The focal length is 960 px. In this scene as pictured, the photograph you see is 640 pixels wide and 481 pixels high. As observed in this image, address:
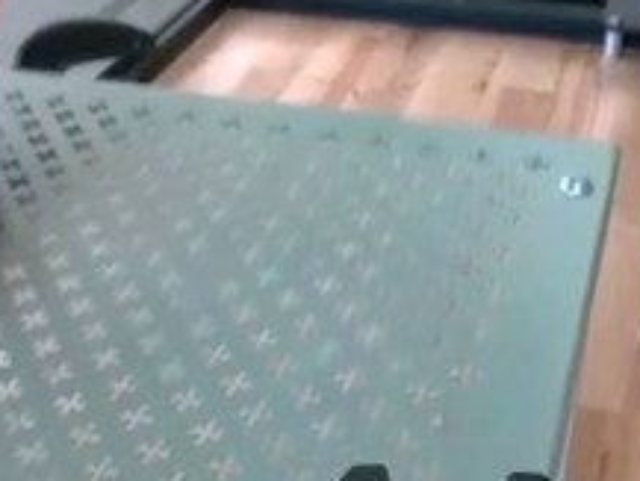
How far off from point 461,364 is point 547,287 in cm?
3.7

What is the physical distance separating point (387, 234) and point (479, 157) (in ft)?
0.160

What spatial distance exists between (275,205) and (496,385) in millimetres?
92

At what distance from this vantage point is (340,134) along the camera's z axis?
0.990ft

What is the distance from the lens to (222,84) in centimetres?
71.5

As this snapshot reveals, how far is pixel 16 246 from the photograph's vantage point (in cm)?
25.9

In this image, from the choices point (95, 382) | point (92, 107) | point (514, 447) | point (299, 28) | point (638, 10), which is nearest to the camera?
point (514, 447)

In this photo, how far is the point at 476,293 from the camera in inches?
9.21

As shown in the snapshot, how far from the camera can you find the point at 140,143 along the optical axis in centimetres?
30.4

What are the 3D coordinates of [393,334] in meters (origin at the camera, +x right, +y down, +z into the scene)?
(0.017, 0.022, 0.222)

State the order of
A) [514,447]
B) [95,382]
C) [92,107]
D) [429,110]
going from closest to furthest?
[514,447] < [95,382] < [92,107] < [429,110]

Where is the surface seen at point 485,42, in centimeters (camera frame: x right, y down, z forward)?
(12.8, -15.0, 75.2)

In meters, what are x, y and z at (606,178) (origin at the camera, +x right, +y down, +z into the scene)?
(0.082, -0.017, 0.276)

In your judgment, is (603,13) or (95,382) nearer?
(95,382)

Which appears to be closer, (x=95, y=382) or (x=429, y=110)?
(x=95, y=382)

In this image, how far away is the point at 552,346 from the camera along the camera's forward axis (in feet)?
0.710

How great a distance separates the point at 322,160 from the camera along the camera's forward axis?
0.290 metres

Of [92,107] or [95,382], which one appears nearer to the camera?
[95,382]

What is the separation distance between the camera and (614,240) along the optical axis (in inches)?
20.62

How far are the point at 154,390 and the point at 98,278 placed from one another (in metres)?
0.046

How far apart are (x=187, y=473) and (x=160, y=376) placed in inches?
1.21

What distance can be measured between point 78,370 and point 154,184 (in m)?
0.082

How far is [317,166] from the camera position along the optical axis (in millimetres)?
287
